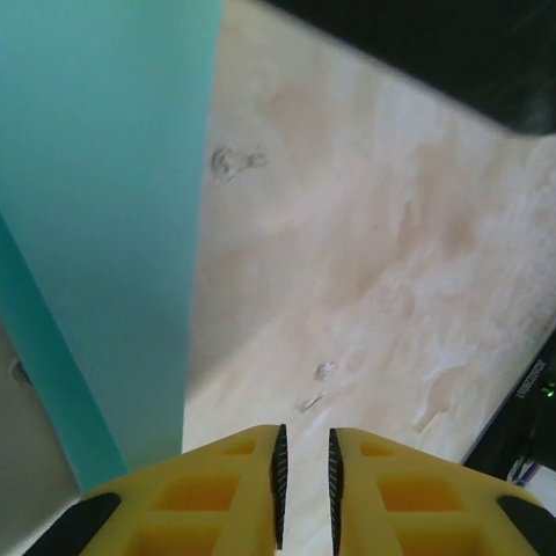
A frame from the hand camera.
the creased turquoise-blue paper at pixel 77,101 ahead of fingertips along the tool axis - 0.007 m
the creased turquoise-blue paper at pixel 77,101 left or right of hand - left
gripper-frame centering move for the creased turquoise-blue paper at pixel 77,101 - left: 0.037 m, up: 0.066 m
